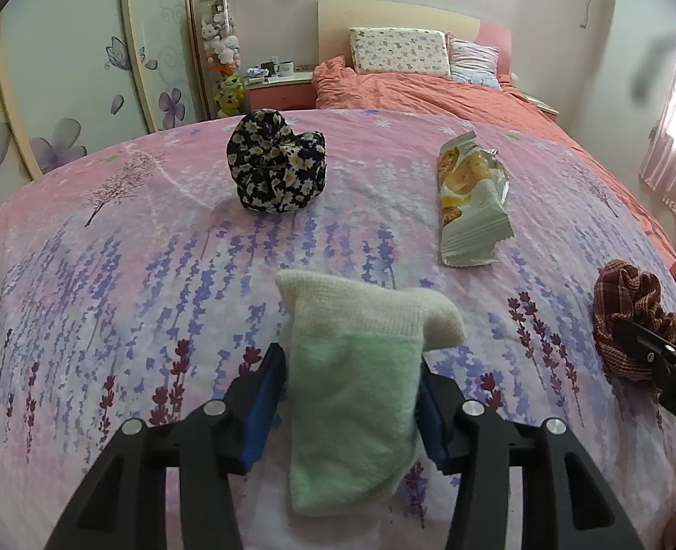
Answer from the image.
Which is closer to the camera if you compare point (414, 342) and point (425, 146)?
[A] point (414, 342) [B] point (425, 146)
A
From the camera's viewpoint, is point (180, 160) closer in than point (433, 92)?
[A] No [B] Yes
B
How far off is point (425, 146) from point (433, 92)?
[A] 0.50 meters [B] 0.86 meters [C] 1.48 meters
C
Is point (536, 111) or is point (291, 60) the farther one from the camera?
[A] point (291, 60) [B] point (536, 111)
A
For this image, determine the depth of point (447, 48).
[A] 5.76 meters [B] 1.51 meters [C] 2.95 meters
B
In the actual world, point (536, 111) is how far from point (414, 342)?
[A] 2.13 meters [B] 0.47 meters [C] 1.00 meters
A
